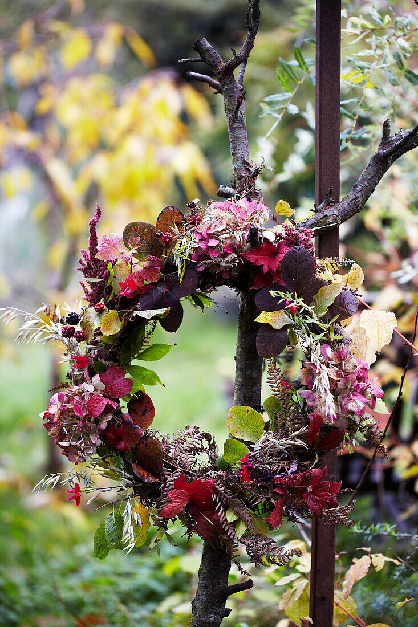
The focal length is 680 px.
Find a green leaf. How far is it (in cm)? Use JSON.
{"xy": [114, 530], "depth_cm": 86.5}
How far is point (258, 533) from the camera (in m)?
0.847
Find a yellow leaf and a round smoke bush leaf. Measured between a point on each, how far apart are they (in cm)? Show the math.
Yellow leaf: pixel (141, 524), depth: about 84.9 cm
Round smoke bush leaf: pixel (297, 268), depth: about 85.4 cm
Offset in the image plane: about 37.7 cm
Depth offset = 85.4 - 84.9 = 0.5 cm
Straight-line distance = sqrt(offset in the image plane^2 + depth offset^2) = sqrt(37.7^2 + 0.5^2) = 37.7 cm
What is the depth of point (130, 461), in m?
0.884
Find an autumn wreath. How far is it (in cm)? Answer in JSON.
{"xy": [255, 439], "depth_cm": 88.0}
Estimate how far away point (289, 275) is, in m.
0.856
